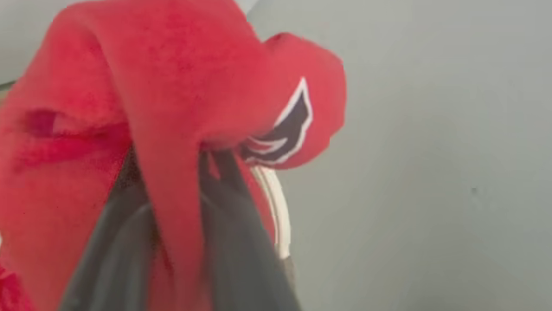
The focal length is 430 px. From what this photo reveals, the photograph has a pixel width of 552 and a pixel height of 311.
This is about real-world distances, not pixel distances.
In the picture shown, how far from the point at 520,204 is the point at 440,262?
158mm

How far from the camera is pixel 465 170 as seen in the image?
62.3 cm

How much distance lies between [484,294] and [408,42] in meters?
0.34

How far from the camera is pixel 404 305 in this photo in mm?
536

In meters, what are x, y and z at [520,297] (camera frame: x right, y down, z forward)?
(0.288, 0.168, 0.601)

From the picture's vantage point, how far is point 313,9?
23.70 inches

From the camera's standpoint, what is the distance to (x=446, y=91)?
64.8 cm

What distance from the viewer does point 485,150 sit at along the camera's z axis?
25.44 inches

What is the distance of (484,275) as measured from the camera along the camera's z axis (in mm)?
589

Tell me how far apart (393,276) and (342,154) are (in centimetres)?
14.7

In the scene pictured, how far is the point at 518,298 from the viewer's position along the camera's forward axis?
600 millimetres

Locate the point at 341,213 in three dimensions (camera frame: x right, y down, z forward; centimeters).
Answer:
(7.1, 6.6, 53.4)

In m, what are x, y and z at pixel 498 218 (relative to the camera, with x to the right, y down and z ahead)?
(0.277, 0.077, 0.621)

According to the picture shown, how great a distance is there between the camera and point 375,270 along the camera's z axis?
0.53m

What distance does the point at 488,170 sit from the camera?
63.7 centimetres
